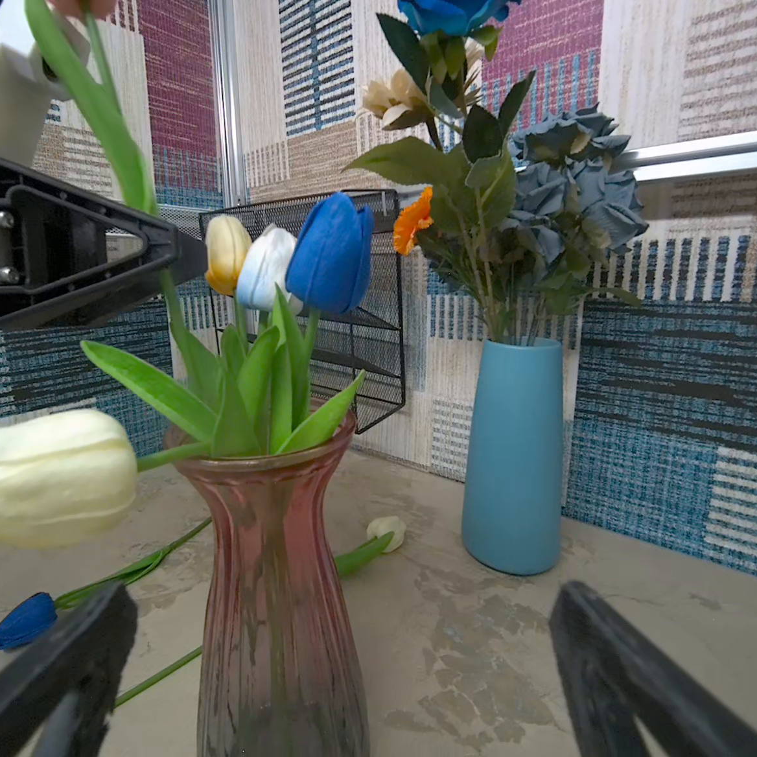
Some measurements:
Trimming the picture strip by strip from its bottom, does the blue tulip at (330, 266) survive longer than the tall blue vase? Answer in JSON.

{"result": "yes"}

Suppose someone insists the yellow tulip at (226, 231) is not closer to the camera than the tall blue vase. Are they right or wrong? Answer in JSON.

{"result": "wrong"}

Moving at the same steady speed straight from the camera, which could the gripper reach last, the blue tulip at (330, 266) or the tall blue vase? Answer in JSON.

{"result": "the tall blue vase"}

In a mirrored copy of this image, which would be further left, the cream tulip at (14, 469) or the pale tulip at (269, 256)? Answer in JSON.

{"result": "the pale tulip"}

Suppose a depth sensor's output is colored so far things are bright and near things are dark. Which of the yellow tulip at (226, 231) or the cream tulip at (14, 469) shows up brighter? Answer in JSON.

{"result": "the yellow tulip"}

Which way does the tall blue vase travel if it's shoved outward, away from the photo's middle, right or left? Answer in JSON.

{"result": "right"}

